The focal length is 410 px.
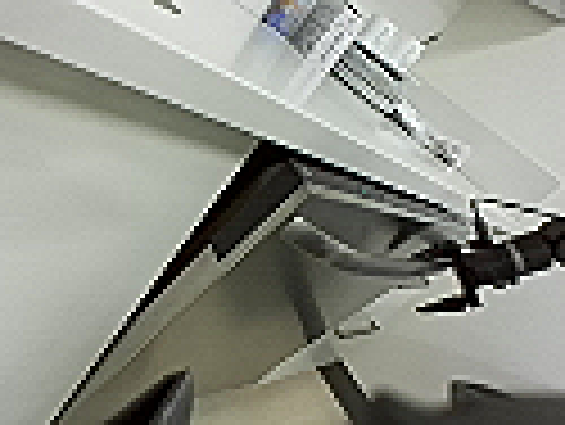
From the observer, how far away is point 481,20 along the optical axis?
1.42m

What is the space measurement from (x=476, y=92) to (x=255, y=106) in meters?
1.27

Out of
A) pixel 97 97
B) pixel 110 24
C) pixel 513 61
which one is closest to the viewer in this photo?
pixel 110 24

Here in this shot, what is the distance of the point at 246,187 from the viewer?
479 mm

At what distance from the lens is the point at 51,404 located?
24.65 inches

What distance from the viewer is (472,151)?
1.39 meters

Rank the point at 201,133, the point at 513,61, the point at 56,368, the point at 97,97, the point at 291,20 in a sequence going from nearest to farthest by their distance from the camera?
the point at 97,97, the point at 201,133, the point at 56,368, the point at 291,20, the point at 513,61

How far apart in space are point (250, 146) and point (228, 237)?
12.5 cm

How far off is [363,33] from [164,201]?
0.91m

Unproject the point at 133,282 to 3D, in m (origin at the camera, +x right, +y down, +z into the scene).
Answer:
(-0.189, 0.089, 0.505)

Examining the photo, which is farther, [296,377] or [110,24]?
[296,377]

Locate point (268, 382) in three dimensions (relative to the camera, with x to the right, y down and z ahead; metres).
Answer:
(-0.046, 0.550, 1.330)

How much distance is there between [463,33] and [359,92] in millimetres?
585

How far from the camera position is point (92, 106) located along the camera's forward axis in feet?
1.01

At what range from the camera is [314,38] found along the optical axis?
1028mm

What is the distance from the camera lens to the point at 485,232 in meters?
0.76

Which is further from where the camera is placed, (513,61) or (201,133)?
(513,61)

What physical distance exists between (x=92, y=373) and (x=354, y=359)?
1.09m

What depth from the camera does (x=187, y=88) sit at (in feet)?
1.01

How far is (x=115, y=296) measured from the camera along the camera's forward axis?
50.7 centimetres

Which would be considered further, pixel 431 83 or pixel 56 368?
pixel 431 83

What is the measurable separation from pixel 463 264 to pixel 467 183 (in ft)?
2.06

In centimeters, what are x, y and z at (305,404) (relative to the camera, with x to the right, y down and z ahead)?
(7.4, 65.1, 139.8)
